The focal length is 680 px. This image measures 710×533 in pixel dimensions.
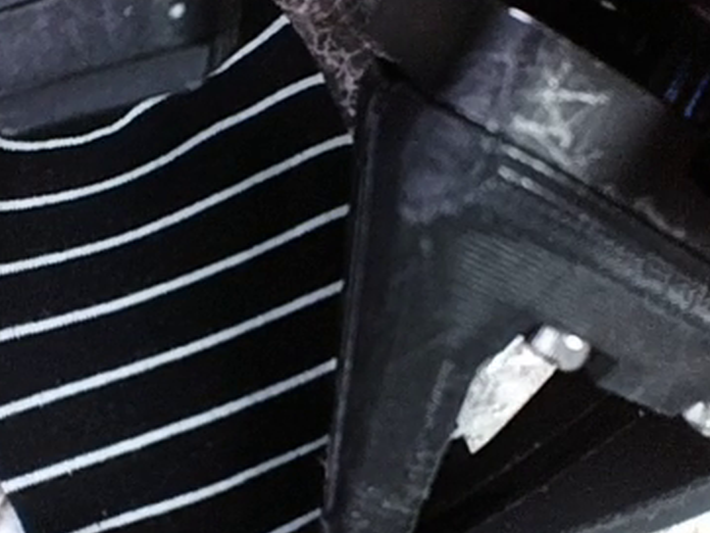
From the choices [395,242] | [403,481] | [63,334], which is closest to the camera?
[395,242]

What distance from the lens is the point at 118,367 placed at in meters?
0.103

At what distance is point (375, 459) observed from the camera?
7.3cm

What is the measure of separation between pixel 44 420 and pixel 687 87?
0.328ft

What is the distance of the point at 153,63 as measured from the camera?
50 mm

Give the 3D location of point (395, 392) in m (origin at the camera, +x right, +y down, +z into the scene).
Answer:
(0.004, 0.012, 0.065)

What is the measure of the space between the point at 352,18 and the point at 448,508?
9.4 cm

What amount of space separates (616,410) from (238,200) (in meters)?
0.069

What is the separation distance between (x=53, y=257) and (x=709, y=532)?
15.0 centimetres

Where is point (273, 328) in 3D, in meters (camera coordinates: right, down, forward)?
(-0.014, 0.010, 0.112)

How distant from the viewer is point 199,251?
11.1 centimetres

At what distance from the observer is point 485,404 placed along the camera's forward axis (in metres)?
0.123

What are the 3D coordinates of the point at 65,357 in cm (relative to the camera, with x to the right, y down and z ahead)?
(-4.6, 1.5, 10.1)

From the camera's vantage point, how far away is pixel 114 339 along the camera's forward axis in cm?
10.4

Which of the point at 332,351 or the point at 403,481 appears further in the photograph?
the point at 332,351

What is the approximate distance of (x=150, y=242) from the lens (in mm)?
109

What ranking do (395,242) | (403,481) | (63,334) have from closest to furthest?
(395,242), (403,481), (63,334)

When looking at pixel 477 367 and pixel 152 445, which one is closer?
pixel 477 367

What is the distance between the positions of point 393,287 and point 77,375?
68 millimetres

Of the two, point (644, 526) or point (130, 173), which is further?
point (130, 173)

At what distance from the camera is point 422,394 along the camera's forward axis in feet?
0.213

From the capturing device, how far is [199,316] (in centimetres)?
10.8
